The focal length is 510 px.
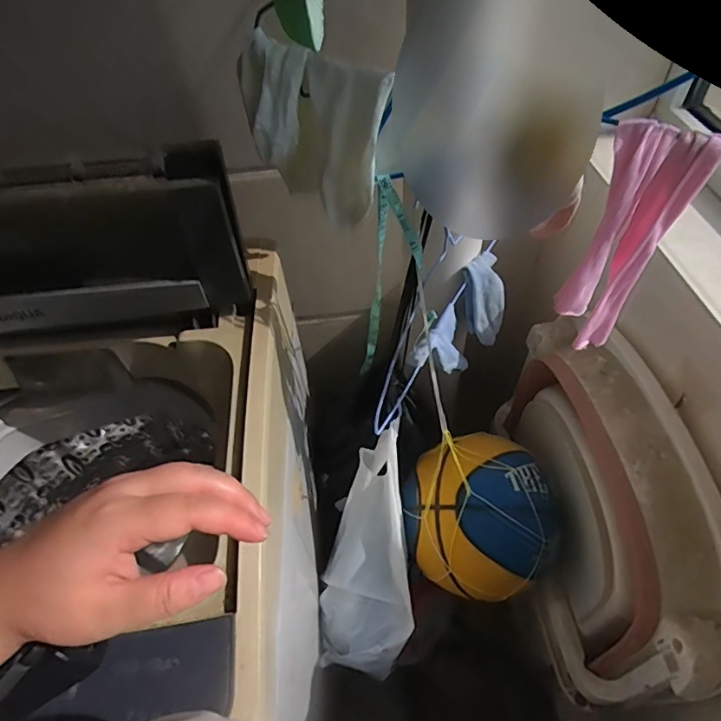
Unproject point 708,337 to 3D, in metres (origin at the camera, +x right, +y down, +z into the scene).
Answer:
(0.343, -0.023, 0.501)

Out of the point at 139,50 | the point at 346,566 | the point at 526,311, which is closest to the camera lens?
the point at 139,50

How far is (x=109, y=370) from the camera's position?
2.253 ft

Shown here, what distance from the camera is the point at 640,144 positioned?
35.0 cm

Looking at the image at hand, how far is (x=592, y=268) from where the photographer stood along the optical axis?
1.348ft

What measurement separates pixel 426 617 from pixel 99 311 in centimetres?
66.0

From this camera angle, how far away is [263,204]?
2.445 ft

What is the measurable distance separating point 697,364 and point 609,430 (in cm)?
11.5

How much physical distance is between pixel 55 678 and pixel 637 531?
0.542 meters

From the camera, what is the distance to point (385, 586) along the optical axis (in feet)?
2.326

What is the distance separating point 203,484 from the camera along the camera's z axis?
0.273 meters

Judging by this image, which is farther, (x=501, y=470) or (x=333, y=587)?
(x=333, y=587)

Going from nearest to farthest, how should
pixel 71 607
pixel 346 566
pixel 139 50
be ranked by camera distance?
1. pixel 71 607
2. pixel 139 50
3. pixel 346 566

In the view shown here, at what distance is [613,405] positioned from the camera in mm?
606

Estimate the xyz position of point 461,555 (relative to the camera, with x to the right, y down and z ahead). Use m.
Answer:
(0.127, 0.247, 0.641)

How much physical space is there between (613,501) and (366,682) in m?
0.717

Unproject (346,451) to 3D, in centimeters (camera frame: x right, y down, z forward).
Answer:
(-2.3, 14.3, 80.2)

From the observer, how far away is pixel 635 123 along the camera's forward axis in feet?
1.160

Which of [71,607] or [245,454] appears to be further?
[245,454]

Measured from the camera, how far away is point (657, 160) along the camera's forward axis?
35.5 centimetres

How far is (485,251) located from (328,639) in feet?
1.947

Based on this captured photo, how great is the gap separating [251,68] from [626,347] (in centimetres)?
50.5

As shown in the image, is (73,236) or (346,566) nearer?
(73,236)
